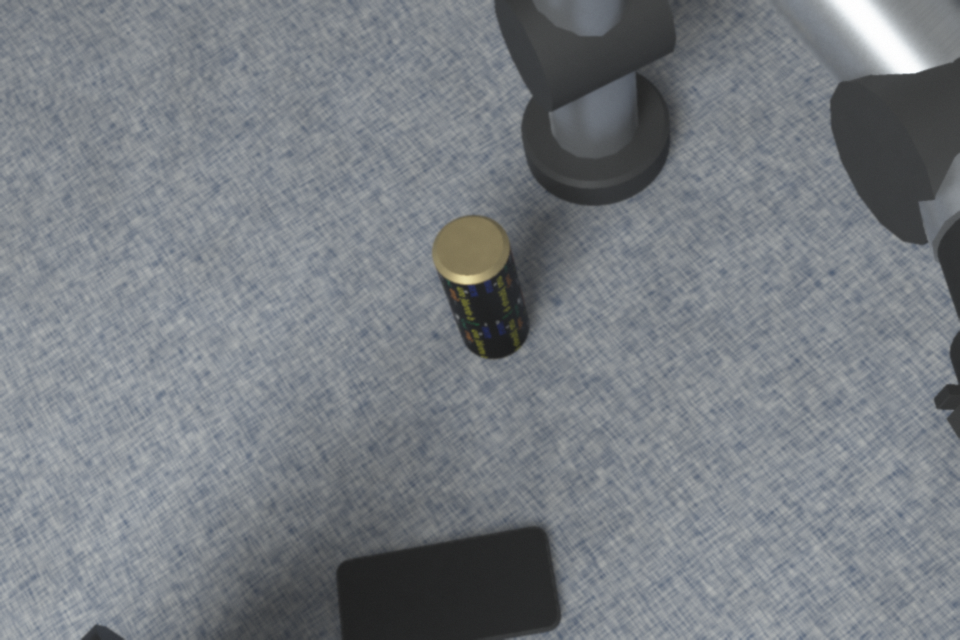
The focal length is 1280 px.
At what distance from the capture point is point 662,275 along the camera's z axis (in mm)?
974

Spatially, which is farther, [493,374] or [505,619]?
[493,374]

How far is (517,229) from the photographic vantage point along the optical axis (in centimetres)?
101.0

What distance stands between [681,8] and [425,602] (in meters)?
0.541

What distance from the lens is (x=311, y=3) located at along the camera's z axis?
1.139m

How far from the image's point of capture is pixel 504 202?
102.2 cm

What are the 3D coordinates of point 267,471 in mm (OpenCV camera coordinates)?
(-158, 113, 951)

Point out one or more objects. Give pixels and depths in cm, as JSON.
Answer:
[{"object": "phone", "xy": [452, 590], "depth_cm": 88.4}]

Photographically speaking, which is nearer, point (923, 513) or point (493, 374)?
point (923, 513)

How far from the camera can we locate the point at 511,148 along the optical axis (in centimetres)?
104.3

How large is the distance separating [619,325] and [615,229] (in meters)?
0.083

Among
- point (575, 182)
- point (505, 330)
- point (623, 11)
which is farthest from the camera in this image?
point (575, 182)

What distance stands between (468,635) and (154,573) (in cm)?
23.9

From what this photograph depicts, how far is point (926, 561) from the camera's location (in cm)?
85.6

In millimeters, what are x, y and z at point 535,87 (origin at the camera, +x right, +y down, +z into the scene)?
(39, -165, 903)

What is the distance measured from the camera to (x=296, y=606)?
904 mm

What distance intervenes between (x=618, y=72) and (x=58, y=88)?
538 mm

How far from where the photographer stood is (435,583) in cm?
88.8
